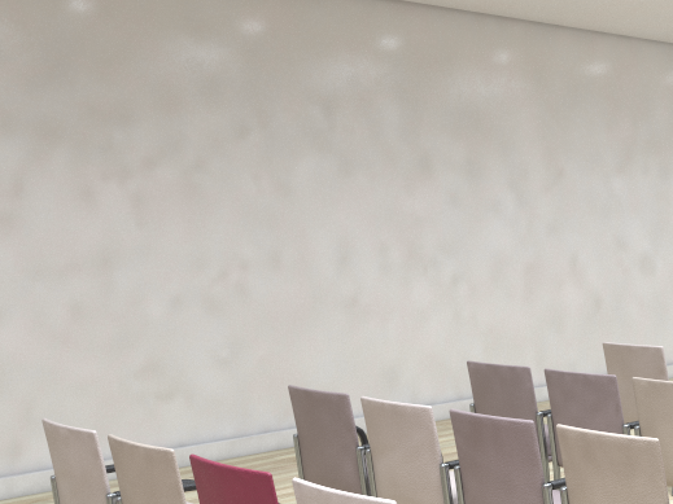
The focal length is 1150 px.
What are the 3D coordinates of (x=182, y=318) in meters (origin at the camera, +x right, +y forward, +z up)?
(-1.08, 8.14, -0.46)

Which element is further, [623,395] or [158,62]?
[158,62]

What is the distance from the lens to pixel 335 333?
903 centimetres

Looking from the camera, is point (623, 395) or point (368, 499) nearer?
point (368, 499)

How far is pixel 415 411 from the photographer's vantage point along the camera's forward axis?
4795 mm

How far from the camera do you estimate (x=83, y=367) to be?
25.2ft

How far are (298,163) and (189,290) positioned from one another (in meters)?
1.35

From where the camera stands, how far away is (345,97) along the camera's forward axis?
909cm

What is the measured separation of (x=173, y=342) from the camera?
8.10m

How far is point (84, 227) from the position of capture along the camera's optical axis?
25.1ft

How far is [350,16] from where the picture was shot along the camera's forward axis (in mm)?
9127

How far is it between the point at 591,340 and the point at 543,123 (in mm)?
2170

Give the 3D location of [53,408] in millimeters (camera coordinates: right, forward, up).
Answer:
(-1816, 7535, -1007)

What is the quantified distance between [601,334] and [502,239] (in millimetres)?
1700

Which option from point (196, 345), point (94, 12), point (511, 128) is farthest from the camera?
point (511, 128)

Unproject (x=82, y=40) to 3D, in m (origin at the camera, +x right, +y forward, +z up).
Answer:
(-1.68, 7.64, 1.40)

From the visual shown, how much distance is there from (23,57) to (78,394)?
2208 millimetres

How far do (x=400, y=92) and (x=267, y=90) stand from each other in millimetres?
1350

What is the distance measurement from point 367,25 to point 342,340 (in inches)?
100.0

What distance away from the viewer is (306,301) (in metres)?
8.85

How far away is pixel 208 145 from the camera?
8.27 metres

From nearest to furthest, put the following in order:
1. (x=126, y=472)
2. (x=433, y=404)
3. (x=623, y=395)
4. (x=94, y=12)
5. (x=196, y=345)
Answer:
(x=126, y=472) < (x=623, y=395) < (x=94, y=12) < (x=196, y=345) < (x=433, y=404)

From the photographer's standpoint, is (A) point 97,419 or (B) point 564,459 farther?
(A) point 97,419
